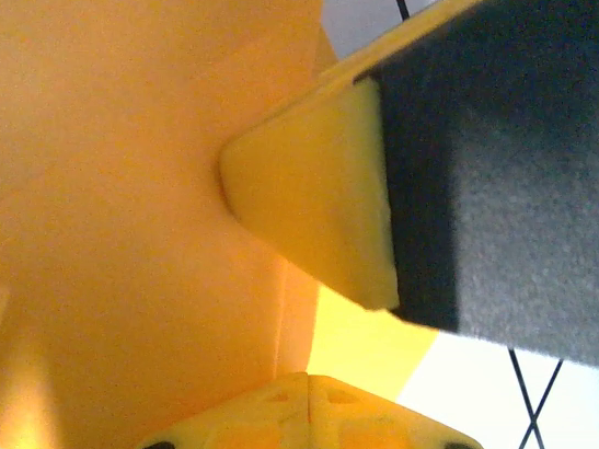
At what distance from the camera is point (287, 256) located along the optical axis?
2.96 inches

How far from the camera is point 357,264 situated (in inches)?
2.40

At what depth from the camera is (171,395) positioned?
7.7cm

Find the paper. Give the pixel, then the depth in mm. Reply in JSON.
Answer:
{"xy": [114, 193], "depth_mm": 72}

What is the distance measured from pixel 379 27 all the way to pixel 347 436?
3.92 inches

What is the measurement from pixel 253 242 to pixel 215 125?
24 mm

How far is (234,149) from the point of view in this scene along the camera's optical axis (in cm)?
7.5

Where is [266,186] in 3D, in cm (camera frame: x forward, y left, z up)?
(7.1, 0.5, 0.6)

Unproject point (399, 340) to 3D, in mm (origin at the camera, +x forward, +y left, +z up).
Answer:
(120, -28, -32)

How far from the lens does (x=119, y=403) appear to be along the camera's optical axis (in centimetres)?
7.1

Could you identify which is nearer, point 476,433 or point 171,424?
point 171,424

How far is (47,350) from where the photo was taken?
0.213ft

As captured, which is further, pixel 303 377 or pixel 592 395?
pixel 592 395

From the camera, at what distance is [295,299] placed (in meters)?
0.096

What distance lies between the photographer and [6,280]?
6.2 cm

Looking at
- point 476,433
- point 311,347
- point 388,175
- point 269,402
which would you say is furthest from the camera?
point 476,433
